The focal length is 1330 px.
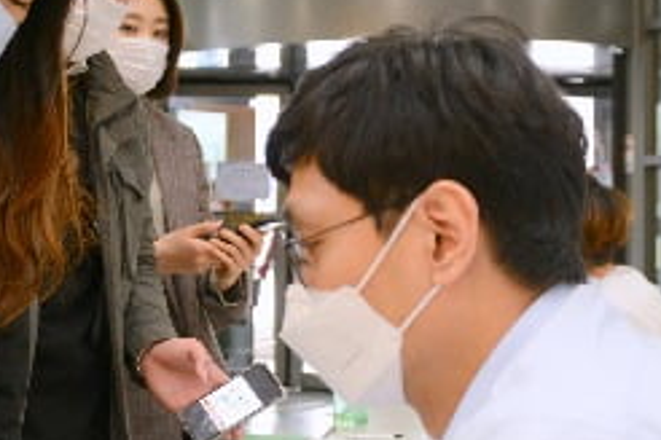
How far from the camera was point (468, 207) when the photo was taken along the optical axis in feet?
3.38

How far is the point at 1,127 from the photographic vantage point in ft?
5.22

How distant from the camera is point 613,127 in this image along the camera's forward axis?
341 inches

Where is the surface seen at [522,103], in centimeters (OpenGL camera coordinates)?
(15, 9, -105)

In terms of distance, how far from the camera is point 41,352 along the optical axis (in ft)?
6.39

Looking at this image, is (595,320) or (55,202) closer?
(595,320)

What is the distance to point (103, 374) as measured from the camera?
6.59 ft

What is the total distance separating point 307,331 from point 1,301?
1.52ft

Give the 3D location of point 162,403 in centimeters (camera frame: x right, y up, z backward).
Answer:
(-27, -30, -213)

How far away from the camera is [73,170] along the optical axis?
1909 mm

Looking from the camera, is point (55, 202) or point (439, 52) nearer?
point (439, 52)

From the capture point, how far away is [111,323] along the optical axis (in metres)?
1.98

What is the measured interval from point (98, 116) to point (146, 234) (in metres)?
0.26

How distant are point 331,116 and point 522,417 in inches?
12.5

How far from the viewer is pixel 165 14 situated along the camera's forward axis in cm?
254

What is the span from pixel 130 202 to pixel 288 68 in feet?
22.0

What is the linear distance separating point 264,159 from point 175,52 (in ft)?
4.46

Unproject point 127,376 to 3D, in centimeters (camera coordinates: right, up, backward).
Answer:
(-32, -25, -211)

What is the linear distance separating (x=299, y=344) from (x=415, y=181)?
0.28 metres

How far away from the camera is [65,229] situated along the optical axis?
1842 millimetres

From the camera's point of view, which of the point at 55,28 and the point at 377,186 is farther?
the point at 55,28
